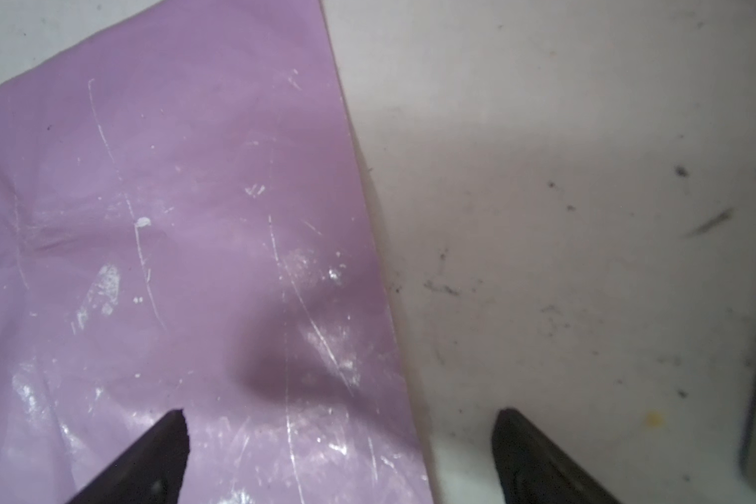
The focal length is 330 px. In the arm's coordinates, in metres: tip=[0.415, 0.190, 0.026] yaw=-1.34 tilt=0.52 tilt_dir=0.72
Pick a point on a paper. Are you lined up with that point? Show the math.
Paper: at (126, 255)
Going straight down, the gripper lands at: (349, 403)
Error right in the image ≈ -0.084 m
Error up in the image ≈ 0.044 m
Image right, in the arm's axes = (cos(yaw), sin(yaw)) = (cos(-1.34), sin(-1.34)) = (0.229, -0.973)
Image up, in the arm's axes = (-sin(yaw), cos(yaw)) = (0.973, 0.229)
Move = error right * image right + error up * image up = -0.084 * (0.229, -0.973) + 0.044 * (0.973, 0.229) = (0.024, 0.092) m
Target = tip + move = (0.415, 0.190) + (0.024, 0.092) = (0.439, 0.282) m
Length of the move = sqrt(0.024^2 + 0.092^2) = 0.095 m
Lined up (within 0.02 m)? 0.095 >= 0.02, so no
